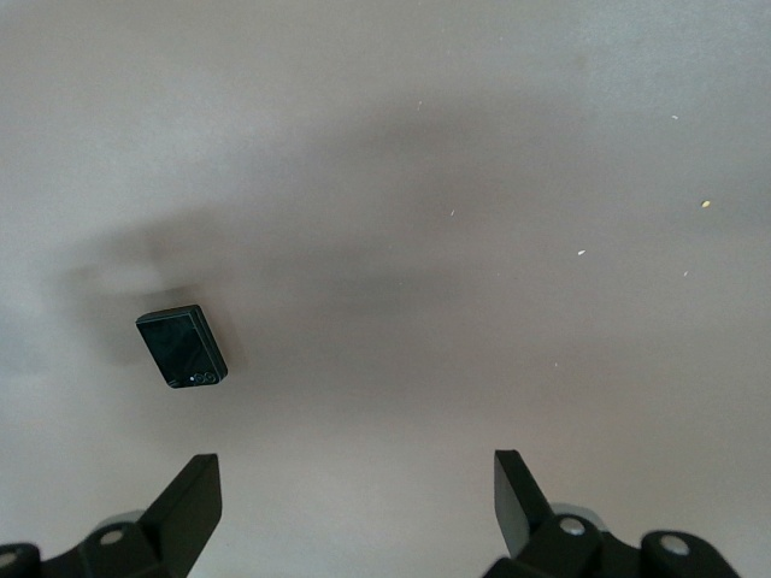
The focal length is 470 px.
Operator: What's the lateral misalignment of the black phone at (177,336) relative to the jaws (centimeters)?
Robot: 19.4 centimeters left.
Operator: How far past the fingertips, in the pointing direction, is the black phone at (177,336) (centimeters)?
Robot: 29.6 centimeters.
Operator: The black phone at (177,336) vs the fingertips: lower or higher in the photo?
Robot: Higher.
